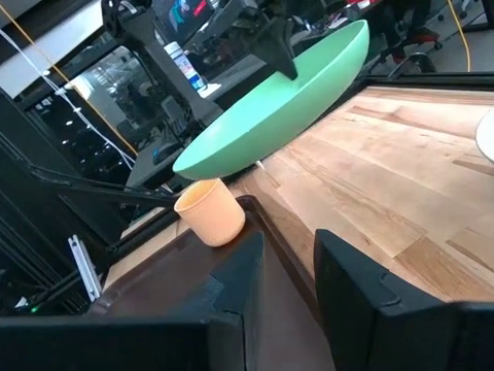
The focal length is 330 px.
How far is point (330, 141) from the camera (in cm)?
63.8
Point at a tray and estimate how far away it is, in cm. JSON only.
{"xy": [147, 293], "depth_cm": 55.5}
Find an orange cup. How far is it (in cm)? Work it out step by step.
Position in the image: (209, 209)
Opposite edges: (192, 230), (232, 194)
Apparent span = √((232 − 192)² + (230 − 194)²) = 54 px
Real span ≈ 8.4 cm
Depth = focal length × real span / apparent span = 330 × 8.4 / 54 = 51.3 cm
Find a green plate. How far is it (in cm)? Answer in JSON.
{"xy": [268, 117], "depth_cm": 26.0}
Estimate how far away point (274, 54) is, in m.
0.457
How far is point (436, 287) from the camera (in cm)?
27.7
